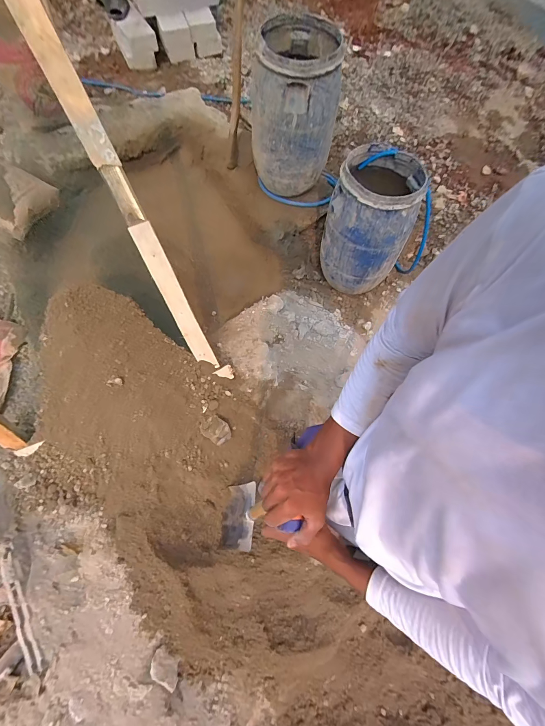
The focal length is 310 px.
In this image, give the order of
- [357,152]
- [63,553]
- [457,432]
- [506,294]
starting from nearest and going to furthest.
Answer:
1. [506,294]
2. [457,432]
3. [63,553]
4. [357,152]

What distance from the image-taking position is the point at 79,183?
186.8 centimetres

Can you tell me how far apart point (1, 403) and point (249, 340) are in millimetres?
1176

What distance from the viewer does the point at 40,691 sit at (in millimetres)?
1038

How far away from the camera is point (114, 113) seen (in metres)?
1.953

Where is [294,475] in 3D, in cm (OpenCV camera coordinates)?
(3.2, 16.4, 44.2)

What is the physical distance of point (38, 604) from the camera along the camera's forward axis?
3.421 ft

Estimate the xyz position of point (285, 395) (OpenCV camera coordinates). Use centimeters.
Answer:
(6.1, 15.5, 142.2)

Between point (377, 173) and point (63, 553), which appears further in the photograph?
point (377, 173)

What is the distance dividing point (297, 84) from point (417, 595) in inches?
64.96

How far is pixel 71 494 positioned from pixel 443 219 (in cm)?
260.3

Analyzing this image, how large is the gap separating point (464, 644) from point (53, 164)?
8.141 ft

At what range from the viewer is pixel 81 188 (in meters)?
1.890

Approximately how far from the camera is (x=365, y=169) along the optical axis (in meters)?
1.409

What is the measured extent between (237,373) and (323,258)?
784 mm

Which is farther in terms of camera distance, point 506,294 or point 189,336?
point 189,336

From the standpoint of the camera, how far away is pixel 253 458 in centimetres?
133.5

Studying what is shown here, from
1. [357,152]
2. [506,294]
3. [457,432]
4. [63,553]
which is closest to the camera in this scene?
[506,294]

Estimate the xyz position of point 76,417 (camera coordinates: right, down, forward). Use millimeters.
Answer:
(-772, 216, 1216)

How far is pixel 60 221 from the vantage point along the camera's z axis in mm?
1917

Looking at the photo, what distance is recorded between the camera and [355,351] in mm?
1593

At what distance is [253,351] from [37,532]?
110.8 centimetres
